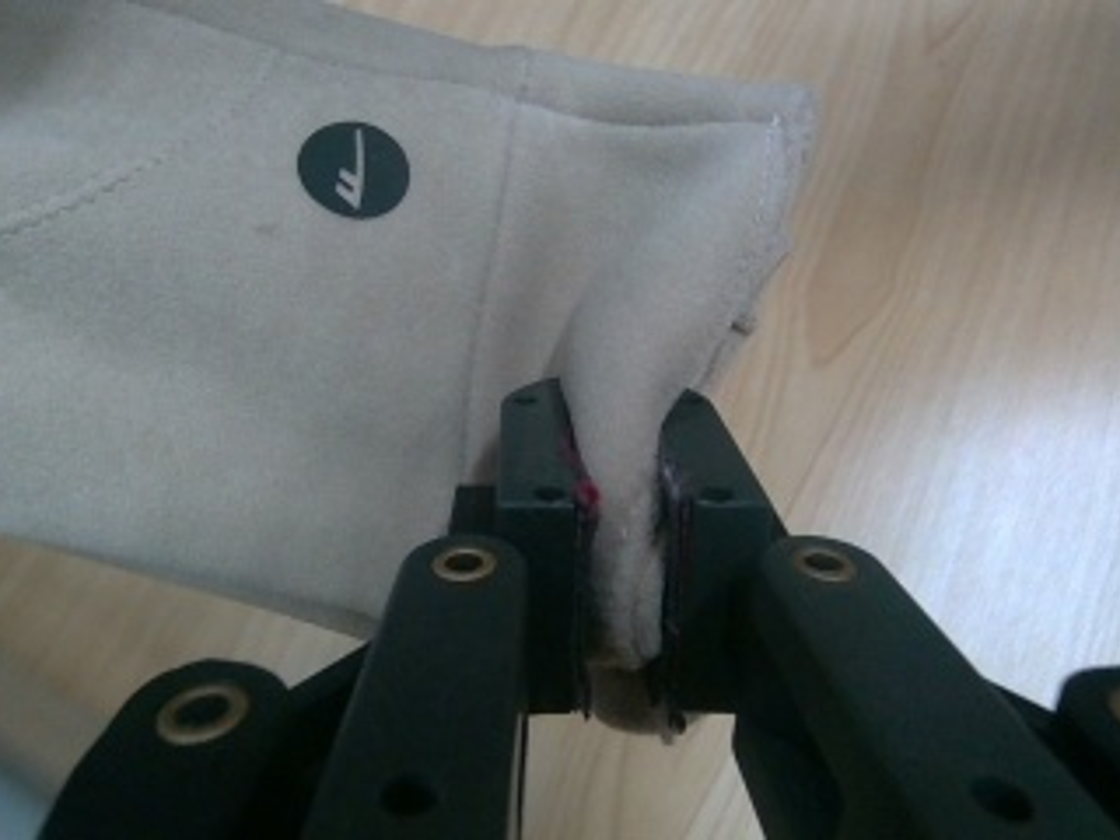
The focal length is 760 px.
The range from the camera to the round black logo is 6 inches.
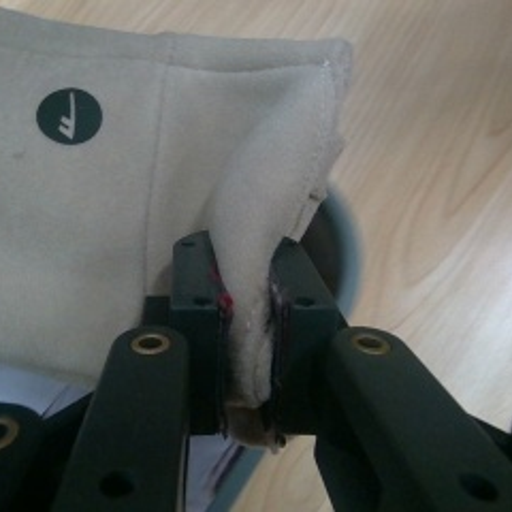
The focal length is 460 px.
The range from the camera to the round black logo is 6 inches.
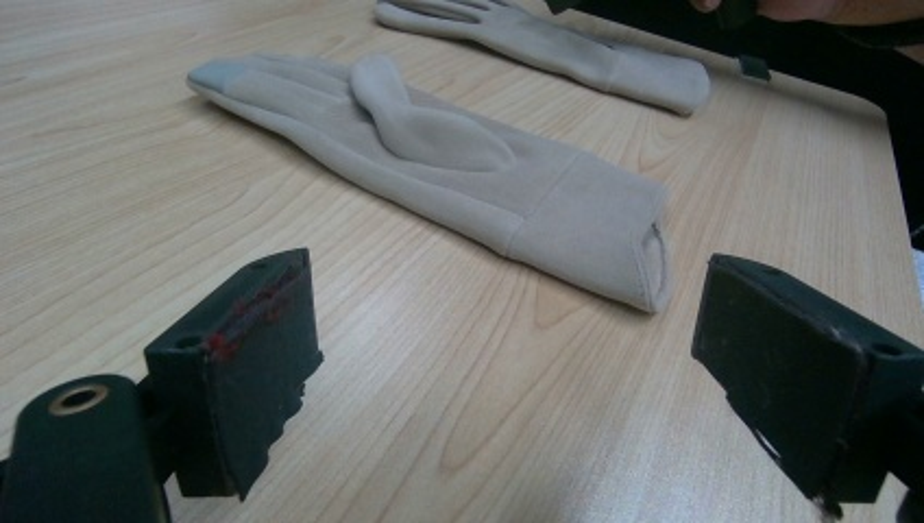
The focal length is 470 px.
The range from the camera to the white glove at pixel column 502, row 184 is 8 inches.
